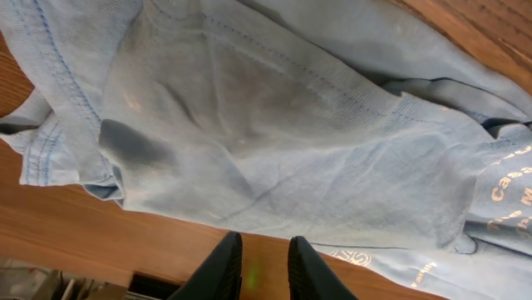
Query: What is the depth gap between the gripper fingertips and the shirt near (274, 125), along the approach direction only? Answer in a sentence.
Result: The approach depth from the fingertips to the shirt near (274, 125) is about 0.044 metres.
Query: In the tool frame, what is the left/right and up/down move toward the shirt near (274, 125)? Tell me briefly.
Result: Go 0.004 metres to the right and 0.029 metres up.
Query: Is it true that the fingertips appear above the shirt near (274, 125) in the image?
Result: No.
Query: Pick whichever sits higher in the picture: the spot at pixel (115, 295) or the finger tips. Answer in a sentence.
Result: In the picture, the finger tips appear higher than the spot at pixel (115, 295).
